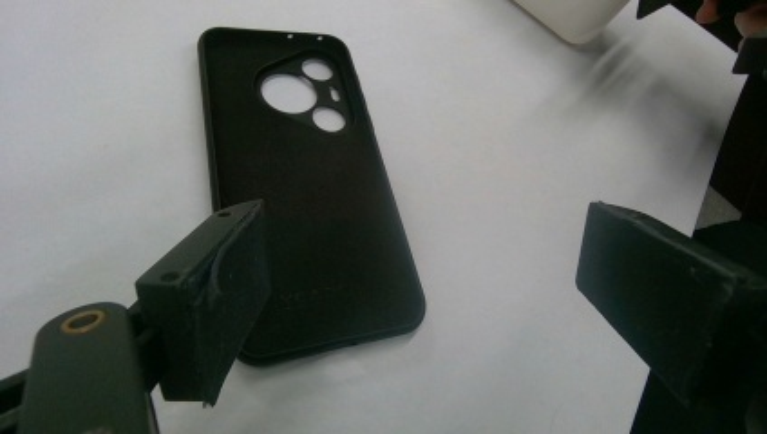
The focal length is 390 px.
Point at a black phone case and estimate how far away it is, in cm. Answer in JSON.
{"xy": [344, 302], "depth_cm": 15.9}
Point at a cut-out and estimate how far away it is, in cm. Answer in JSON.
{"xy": [288, 93], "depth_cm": 20.9}
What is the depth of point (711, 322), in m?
0.067
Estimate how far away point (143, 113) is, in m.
0.177
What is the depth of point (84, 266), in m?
0.140
